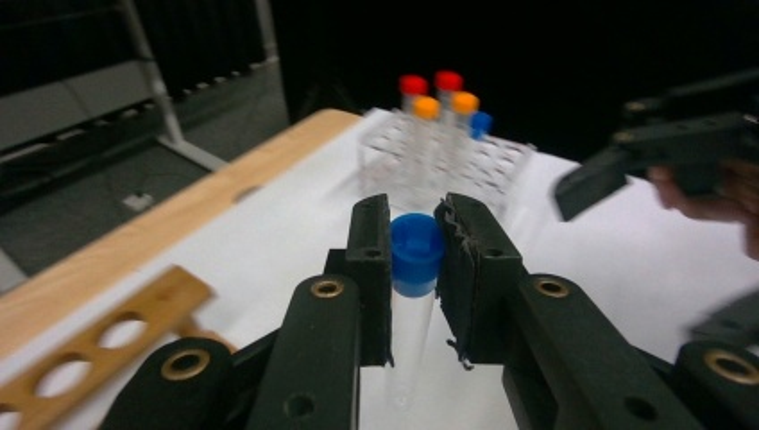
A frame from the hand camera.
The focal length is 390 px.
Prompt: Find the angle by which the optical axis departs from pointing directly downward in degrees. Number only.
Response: 51

